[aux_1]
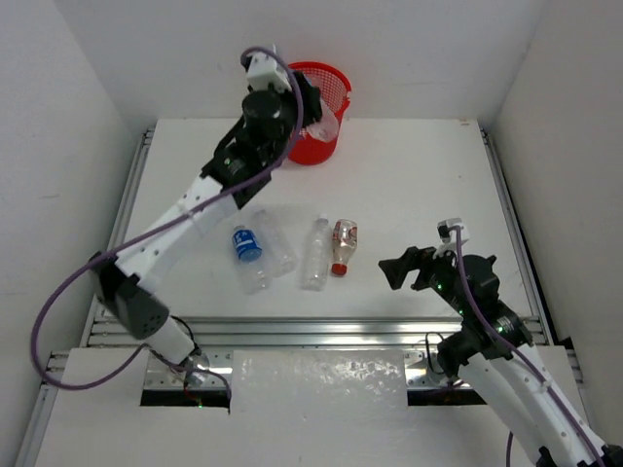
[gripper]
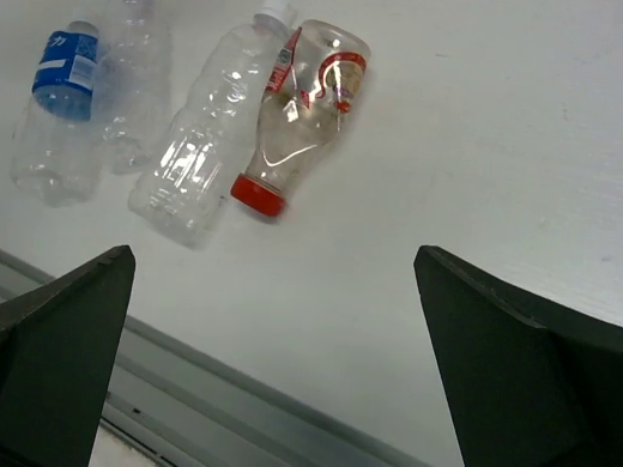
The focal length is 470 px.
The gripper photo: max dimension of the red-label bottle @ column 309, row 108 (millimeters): 144
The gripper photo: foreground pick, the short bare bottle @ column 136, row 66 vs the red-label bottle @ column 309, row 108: red-label bottle
